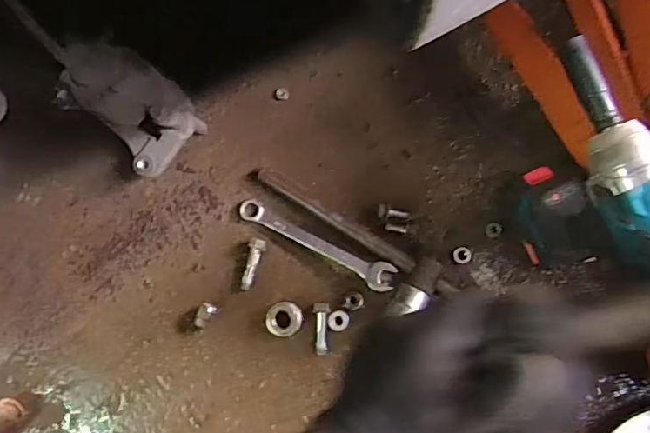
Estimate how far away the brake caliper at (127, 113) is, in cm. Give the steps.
Endpoints: (62, 46), (179, 152)
True size ≈ 17.2 cm
Size in pixels = √((179 − 62)² + (152 − 46)²) = 158 px
Focal length ≈ 500 px
Distance = focal length × true size ÷ size in pixels = 500 × 17.2 ÷ 158 = 54.4 cm
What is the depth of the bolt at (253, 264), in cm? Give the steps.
Endpoints: (258, 238), (248, 290)
True size ≈ 6.4 cm
Size in pixels = √((258 − 248)² + (290 − 238)²) = 53 px
Distance = focal length × true size ÷ size in pixels = 500 × 6.4 ÷ 53 = 60.4 cm
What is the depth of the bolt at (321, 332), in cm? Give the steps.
Endpoints: (321, 303), (321, 355)
True size ≈ 6.3 cm
Size in pixels = 355 − 303 = 52 px
Distance = focal length × true size ÷ size in pixels = 500 × 6.3 ÷ 52 = 60.6 cm
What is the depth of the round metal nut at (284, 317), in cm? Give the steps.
Endpoints: (264, 319), (303, 319)
True size ≈ 4.7 cm
Size in pixels = 303 − 264 = 39 px
Distance = focal length × true size ÷ size in pixels = 500 × 4.7 ÷ 39 = 60.3 cm
